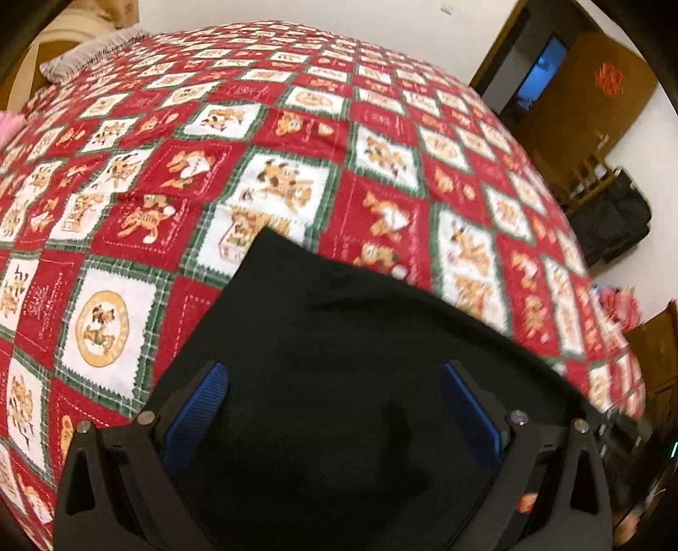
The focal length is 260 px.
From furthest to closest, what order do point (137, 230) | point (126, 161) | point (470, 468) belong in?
point (126, 161), point (137, 230), point (470, 468)

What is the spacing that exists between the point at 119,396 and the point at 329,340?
13.0 cm

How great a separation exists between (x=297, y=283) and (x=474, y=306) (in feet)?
0.475

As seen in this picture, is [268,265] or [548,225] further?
[548,225]

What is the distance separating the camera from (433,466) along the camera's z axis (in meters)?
0.117

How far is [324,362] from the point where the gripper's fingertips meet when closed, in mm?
10

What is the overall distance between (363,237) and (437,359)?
0.105 meters

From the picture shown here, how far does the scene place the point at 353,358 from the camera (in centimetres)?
14.3

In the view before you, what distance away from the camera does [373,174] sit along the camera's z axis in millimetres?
239

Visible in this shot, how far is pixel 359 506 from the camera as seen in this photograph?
0.332 ft

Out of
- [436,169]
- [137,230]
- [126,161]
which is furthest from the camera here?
[436,169]

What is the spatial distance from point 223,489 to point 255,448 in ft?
0.099

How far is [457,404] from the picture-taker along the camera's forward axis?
0.088m

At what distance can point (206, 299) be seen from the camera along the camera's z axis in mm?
144

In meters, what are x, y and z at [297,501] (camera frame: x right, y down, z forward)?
(-0.017, 0.107, 0.098)

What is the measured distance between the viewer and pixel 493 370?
158 millimetres

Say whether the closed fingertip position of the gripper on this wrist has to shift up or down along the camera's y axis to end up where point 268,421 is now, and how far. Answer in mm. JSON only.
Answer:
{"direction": "down", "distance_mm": 32}

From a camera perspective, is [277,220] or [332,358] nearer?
[332,358]

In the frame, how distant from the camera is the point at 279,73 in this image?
354 mm

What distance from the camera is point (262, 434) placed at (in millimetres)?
112

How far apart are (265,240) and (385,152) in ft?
0.630

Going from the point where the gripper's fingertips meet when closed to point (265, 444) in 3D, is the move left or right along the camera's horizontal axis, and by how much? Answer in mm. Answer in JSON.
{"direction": "left", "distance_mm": 33}

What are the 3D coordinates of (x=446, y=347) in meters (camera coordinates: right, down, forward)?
(0.077, 0.039, 0.159)

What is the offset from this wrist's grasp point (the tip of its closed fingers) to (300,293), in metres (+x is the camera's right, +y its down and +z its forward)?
(-0.018, -0.032, 0.024)

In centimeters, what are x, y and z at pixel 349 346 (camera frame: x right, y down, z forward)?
(1.1, 3.3, 14.6)

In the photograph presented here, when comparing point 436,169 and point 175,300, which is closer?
point 175,300

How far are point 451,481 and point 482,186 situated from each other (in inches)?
13.75
